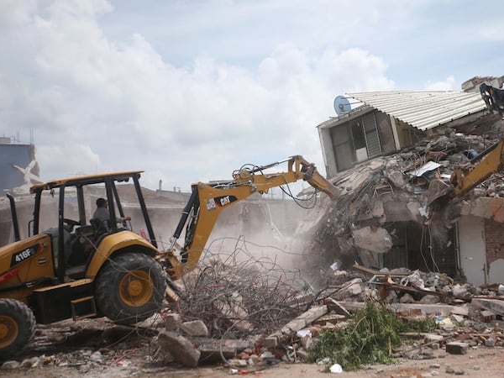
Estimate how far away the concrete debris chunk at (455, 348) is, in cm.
722.7
